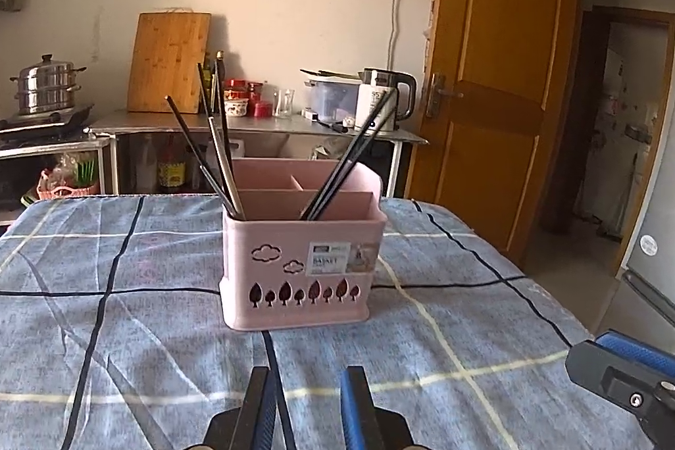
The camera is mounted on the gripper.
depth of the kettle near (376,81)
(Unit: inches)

~50.7 in

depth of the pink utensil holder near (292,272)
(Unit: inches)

~14.4 in

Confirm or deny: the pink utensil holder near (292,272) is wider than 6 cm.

Yes

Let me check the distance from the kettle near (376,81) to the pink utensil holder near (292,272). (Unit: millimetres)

~1165 mm

